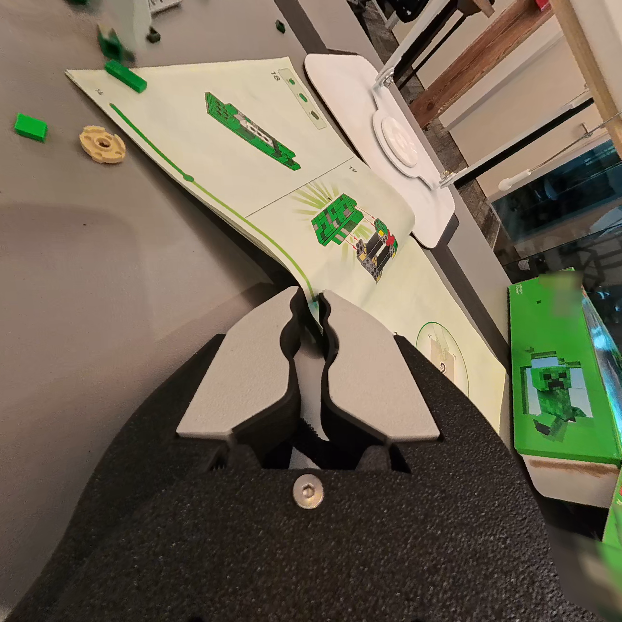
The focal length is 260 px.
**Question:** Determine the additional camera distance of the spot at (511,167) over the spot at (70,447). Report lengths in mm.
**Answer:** 2763mm.

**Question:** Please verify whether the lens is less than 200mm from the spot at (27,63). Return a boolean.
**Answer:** True

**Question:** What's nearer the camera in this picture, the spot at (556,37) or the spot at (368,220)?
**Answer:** The spot at (368,220).

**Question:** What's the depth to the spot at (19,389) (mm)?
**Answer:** 84mm.

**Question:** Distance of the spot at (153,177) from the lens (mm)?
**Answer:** 130mm.

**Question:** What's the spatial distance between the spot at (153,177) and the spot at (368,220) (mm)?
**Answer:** 136mm.

